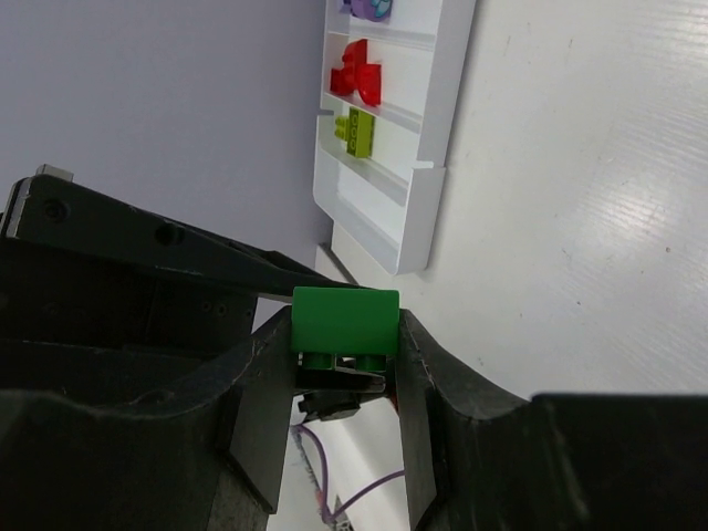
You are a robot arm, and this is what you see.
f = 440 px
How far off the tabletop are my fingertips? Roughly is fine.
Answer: approx. 9 inches
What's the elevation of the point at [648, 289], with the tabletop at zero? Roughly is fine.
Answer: approx. 0 inches
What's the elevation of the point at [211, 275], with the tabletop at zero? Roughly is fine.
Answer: approx. 11 inches
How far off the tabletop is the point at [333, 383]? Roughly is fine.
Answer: approx. 10 inches
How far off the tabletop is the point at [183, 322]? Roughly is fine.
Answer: approx. 11 inches
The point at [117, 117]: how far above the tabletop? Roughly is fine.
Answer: approx. 12 inches
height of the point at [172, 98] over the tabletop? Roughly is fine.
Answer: approx. 9 inches
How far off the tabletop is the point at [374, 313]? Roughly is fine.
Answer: approx. 9 inches
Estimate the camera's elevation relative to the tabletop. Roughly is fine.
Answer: approx. 12 inches
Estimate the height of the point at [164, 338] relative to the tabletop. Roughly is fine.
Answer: approx. 12 inches
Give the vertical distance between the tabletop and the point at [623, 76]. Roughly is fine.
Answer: approx. 0 inches
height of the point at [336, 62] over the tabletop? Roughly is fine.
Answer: approx. 1 inch
